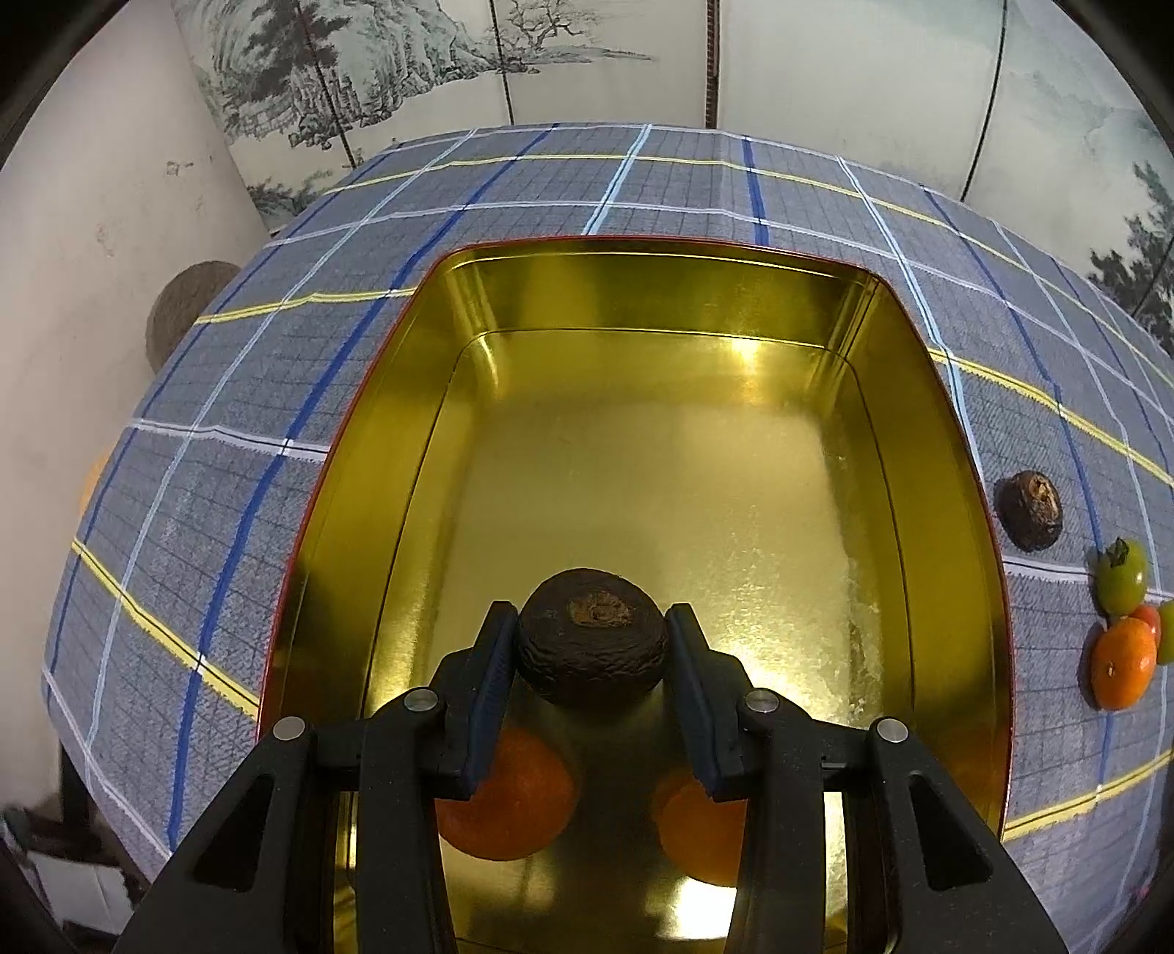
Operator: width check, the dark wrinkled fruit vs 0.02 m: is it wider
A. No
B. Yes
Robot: B.
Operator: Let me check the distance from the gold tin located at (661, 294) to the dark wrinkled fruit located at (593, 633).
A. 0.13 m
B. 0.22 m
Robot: A.
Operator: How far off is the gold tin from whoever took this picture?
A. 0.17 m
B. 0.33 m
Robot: A.
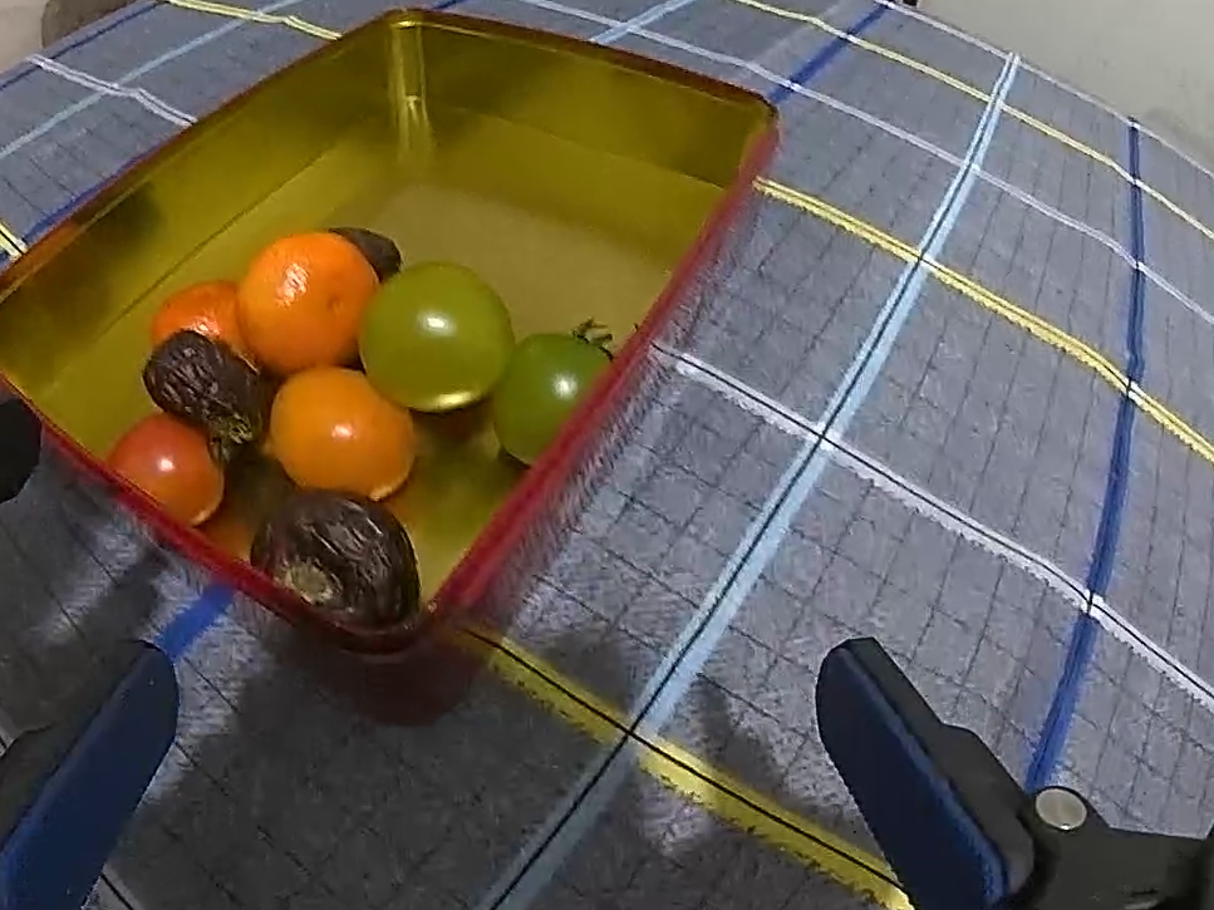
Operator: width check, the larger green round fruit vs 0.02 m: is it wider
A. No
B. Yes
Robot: B.
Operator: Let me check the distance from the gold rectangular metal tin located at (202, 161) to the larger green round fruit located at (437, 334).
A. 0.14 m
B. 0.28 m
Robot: A.
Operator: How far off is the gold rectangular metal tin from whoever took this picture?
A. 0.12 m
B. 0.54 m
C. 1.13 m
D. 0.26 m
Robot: D.
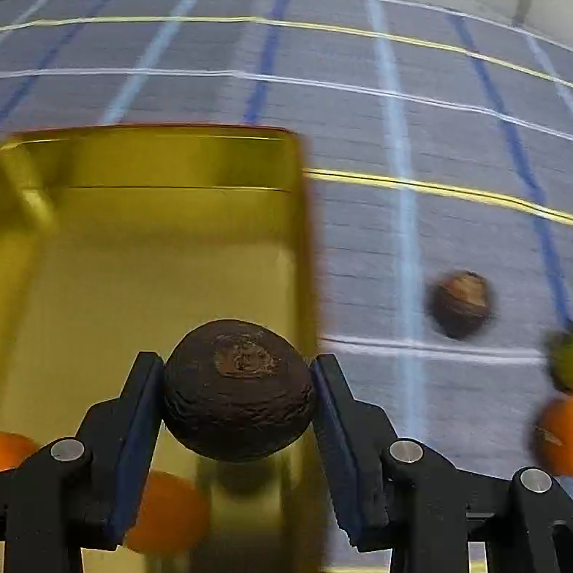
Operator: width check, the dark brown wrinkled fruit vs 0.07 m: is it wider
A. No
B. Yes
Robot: A.
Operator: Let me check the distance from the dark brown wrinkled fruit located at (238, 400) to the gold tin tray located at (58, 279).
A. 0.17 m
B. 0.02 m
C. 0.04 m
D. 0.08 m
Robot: A.
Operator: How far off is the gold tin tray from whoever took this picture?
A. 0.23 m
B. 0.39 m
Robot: A.
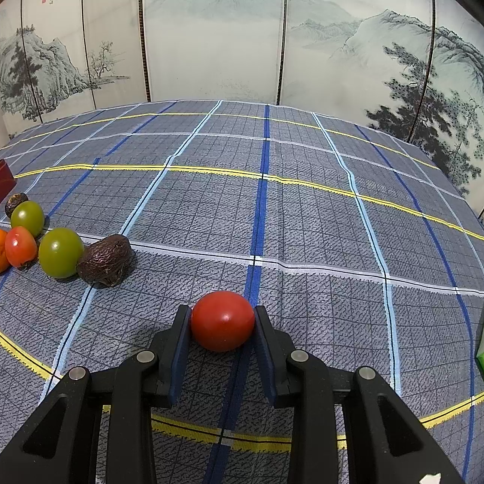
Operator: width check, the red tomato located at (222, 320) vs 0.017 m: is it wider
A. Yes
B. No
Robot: A.
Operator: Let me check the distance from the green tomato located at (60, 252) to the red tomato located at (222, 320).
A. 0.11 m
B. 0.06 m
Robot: A.
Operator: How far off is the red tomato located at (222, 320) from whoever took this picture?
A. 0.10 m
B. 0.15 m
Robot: A.
